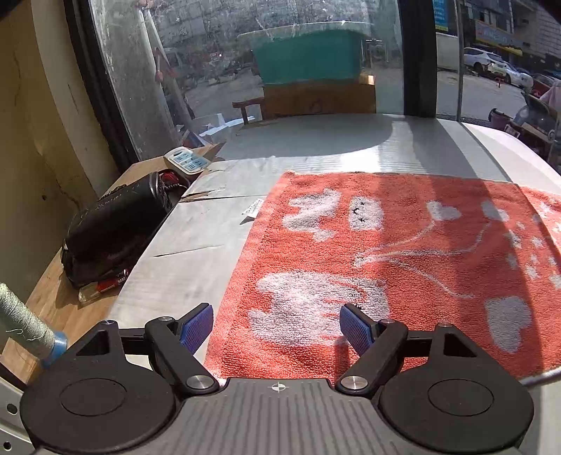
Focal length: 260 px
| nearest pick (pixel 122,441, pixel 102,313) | pixel 122,441 |
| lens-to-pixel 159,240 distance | 269 mm |
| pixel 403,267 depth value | 183 mm |
